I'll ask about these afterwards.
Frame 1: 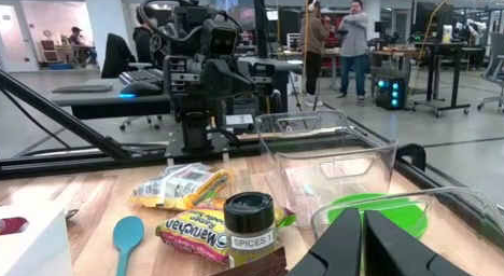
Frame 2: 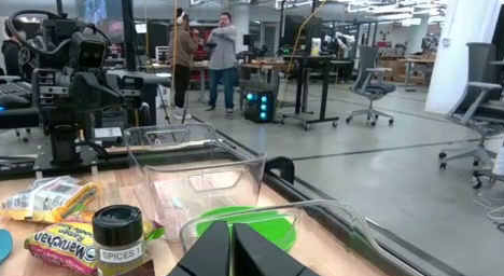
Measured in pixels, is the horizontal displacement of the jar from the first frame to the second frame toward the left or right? left
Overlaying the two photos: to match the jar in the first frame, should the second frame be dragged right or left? right
